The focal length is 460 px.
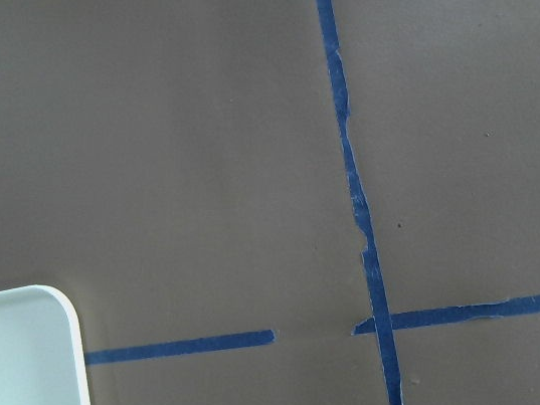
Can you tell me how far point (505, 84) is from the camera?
27.0 cm

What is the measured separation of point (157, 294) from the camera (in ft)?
1.114

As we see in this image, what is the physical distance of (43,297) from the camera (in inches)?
14.39

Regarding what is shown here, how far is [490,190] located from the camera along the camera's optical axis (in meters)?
0.271

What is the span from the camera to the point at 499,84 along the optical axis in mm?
271

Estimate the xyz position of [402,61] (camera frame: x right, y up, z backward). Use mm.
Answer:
(84, 89, -289)

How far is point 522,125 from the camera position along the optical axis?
266 mm

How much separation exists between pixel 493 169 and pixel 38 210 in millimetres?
334

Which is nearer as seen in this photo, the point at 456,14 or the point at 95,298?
the point at 456,14

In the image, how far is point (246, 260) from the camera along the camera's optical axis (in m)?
0.319

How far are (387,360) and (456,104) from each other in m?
0.163

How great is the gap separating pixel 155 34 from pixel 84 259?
0.178 meters

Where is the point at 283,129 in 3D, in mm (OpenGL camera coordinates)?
(9, 50, -313)

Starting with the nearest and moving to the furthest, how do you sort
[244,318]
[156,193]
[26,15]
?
[244,318] → [156,193] → [26,15]

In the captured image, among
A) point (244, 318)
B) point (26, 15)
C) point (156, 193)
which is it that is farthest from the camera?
point (26, 15)

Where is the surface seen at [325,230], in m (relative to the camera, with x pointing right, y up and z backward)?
(0.036, -0.018, -0.302)

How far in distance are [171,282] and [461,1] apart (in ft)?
0.875

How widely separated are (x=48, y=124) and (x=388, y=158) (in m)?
0.267

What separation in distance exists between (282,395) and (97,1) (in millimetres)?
323

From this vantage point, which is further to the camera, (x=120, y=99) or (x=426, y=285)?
(x=120, y=99)

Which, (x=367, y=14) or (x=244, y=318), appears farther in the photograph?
(x=244, y=318)

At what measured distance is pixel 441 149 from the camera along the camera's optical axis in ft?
0.919

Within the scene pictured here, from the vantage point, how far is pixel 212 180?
1.079 ft
